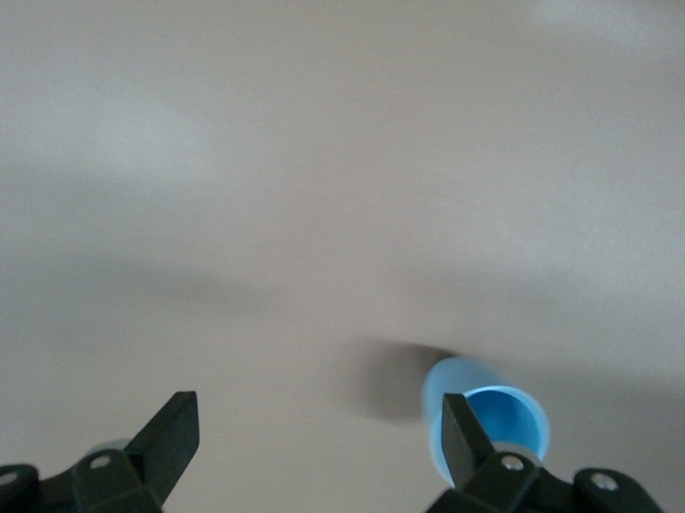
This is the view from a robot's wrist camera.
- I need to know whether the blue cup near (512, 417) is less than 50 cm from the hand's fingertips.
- Yes.
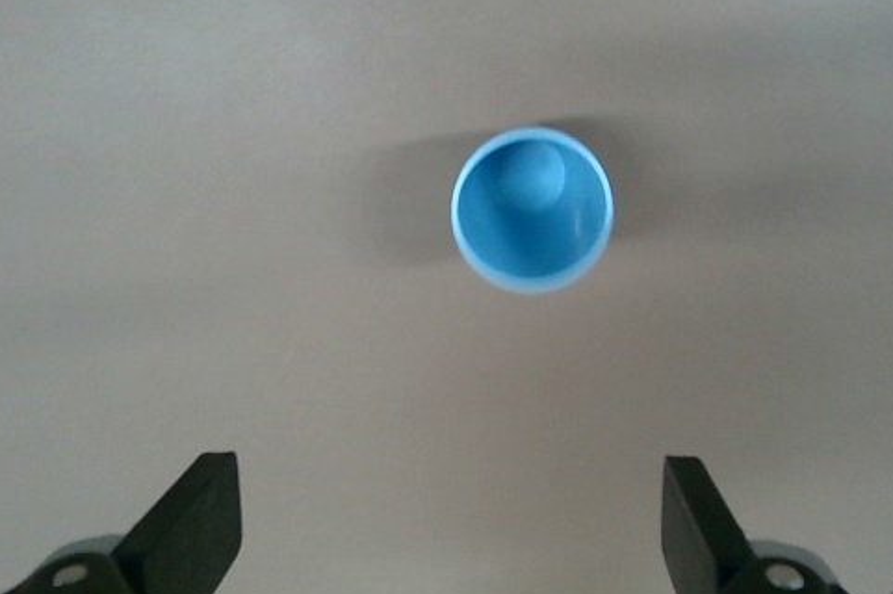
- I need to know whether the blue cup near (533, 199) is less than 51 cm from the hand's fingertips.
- Yes.
